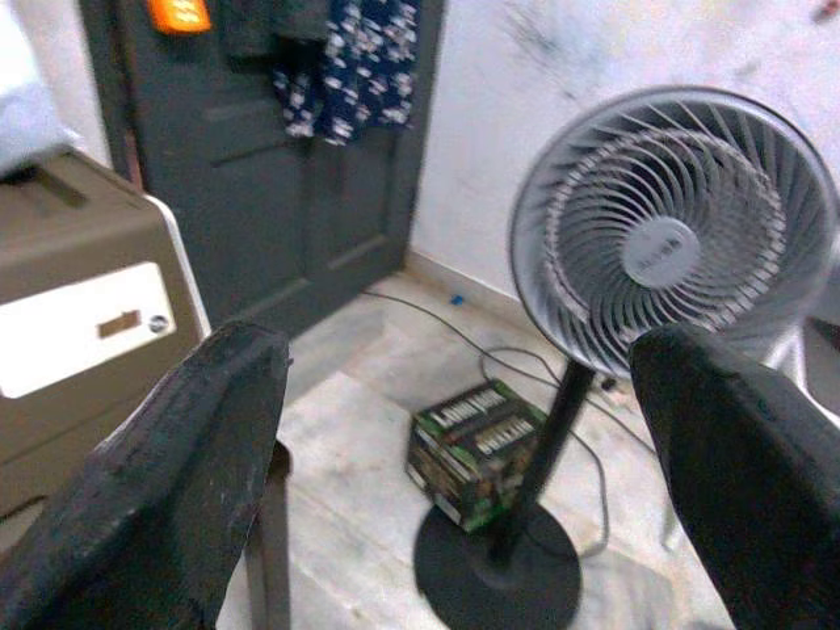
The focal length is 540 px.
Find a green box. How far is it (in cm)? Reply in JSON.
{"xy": [475, 448], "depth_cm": 90.7}
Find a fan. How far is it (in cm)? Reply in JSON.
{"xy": [676, 236], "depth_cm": 44.2}
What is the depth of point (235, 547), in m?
0.079
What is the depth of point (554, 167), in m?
0.459
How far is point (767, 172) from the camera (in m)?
0.430
